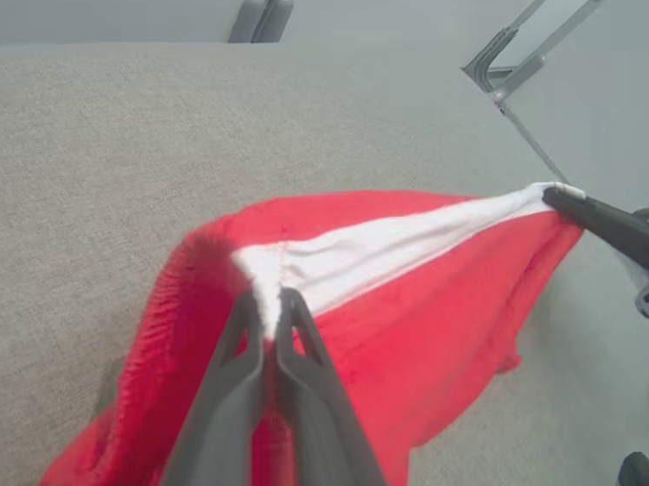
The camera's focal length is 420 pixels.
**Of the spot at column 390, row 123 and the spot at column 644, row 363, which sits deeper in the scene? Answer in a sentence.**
The spot at column 644, row 363 is farther.

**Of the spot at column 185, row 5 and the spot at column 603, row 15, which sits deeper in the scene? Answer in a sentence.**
The spot at column 603, row 15 is farther.

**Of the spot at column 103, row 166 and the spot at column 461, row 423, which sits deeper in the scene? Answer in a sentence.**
The spot at column 461, row 423 is farther.

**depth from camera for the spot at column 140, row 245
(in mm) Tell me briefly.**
Looks like 208 mm.

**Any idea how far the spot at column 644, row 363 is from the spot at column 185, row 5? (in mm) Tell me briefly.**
Best guess: 781 mm.

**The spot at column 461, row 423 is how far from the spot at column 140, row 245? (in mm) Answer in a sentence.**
My estimate is 227 mm.

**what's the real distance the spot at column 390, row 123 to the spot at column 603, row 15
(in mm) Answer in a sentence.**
It comes to 852 mm.

